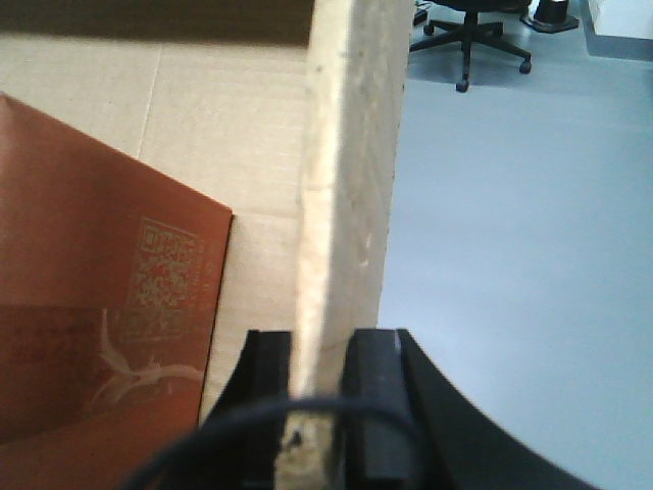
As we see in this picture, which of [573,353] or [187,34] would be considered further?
[573,353]

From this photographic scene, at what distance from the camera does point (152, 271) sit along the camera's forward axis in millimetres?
242

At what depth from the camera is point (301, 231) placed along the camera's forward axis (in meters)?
0.10

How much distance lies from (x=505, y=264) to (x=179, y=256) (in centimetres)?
113.6

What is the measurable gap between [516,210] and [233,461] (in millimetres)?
1361

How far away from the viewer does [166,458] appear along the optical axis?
0.246ft

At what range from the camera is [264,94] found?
11.47 inches

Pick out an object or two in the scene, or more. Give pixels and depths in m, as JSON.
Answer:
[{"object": "QR code", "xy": [162, 274], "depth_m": 0.249}]

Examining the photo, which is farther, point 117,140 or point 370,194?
point 117,140

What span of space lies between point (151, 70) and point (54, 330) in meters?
0.18

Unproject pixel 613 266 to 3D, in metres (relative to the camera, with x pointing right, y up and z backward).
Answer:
(0.696, -0.090, -1.239)

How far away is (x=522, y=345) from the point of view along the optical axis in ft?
3.84

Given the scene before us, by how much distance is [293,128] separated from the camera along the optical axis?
0.939 ft

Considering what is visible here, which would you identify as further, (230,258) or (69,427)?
(230,258)

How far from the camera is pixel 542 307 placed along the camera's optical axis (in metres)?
1.21

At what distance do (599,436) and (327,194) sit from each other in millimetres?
1229

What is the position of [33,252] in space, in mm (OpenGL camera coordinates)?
(-98, -8, -170)

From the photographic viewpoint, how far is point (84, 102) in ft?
1.01
